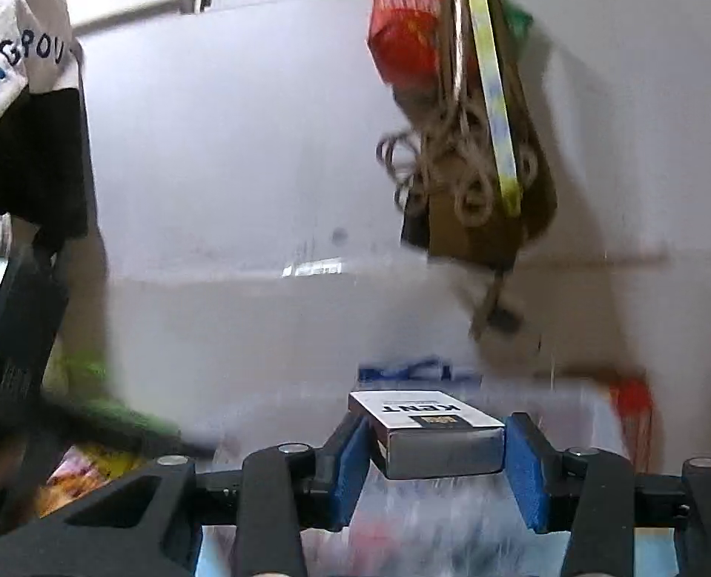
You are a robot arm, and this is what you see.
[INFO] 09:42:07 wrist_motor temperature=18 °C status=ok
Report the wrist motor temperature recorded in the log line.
The wrist motor temperature was 18 °C.

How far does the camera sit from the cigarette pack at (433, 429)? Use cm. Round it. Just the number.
12

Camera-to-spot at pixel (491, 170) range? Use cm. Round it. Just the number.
87

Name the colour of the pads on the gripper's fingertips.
Blue

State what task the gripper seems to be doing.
Picking up and moving a small box

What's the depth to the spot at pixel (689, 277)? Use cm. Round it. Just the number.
103

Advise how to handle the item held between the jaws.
Grip gently to avoid crushing it

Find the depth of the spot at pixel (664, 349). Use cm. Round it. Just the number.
105

